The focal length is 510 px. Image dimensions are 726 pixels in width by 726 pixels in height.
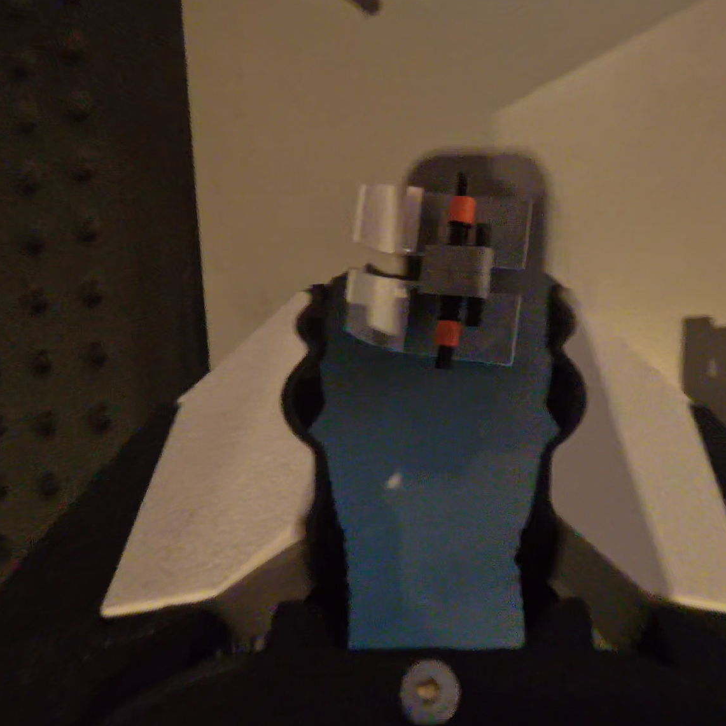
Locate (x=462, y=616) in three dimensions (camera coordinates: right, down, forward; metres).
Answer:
(0.035, 0.084, 0.172)

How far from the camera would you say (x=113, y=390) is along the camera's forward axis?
192mm

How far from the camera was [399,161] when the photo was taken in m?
0.178

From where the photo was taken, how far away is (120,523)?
0.250ft

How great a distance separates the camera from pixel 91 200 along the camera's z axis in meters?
0.194

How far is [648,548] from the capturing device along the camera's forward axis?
64 mm

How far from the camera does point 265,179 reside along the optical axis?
0.639ft

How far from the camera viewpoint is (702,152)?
0.144 meters

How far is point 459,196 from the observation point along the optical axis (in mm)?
157

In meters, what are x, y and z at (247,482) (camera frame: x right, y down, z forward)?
(-0.016, 0.017, 0.080)

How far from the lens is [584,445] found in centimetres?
7.9

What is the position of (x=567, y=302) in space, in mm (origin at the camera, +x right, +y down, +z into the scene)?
(49, -15, 115)
